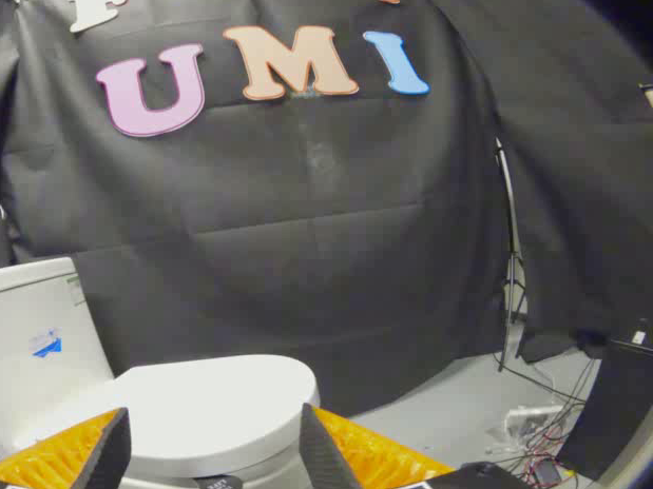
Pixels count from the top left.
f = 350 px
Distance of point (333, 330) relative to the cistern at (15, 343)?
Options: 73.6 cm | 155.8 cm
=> 73.6 cm
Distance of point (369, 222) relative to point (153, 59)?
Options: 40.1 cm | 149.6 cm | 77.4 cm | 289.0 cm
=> 77.4 cm
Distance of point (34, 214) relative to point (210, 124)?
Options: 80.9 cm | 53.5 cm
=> 53.5 cm
